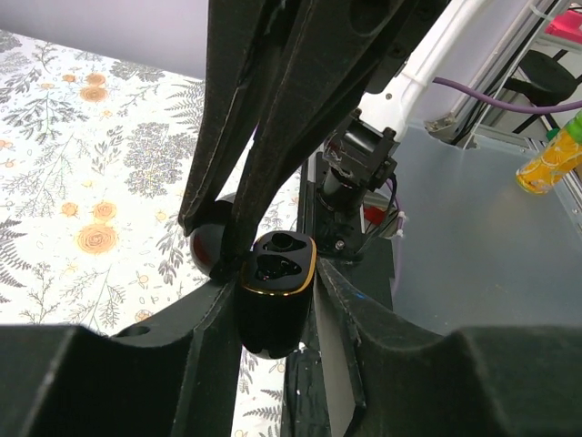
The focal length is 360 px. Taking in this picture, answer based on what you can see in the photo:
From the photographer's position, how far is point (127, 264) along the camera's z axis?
15.78 inches

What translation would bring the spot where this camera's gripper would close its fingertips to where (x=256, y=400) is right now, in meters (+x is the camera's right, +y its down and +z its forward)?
(-0.025, 0.155, 0.196)

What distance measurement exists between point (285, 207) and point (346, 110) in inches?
15.35

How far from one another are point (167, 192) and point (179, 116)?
0.16 metres

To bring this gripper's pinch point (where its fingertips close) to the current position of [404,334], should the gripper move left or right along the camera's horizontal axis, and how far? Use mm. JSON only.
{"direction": "right", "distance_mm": 25}

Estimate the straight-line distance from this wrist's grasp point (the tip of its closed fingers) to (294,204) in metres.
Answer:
0.37

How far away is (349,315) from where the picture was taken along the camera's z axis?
87mm

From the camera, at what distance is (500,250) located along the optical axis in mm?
557

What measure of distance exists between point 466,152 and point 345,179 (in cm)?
37.8

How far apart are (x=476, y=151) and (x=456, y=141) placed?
4.4 cm

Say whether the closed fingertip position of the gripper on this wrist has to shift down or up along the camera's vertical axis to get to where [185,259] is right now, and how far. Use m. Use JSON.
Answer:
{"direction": "down", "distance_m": 0.027}

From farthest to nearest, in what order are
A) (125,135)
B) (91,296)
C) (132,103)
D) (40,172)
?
(132,103)
(125,135)
(40,172)
(91,296)

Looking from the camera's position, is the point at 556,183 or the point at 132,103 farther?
the point at 556,183

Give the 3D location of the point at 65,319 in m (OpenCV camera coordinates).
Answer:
(-0.217, 0.096, 0.350)

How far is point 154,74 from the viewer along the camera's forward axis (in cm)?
62.9

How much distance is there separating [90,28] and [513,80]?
96.7 centimetres

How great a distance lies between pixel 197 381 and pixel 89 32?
0.76 meters

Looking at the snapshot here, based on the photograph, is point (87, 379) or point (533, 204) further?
point (533, 204)

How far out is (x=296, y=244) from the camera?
0.460 feet

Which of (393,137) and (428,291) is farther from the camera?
(428,291)

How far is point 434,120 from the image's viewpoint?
72.8 centimetres

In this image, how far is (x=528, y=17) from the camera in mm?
553

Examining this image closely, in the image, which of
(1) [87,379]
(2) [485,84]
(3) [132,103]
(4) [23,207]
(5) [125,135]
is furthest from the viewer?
(2) [485,84]

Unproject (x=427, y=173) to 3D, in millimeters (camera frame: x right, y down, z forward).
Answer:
(257, -86, 635)

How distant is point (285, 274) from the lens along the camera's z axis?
118mm

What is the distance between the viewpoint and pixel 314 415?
0.35 meters

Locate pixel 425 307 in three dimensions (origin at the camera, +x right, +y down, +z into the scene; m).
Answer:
(0.183, 0.110, 0.459)
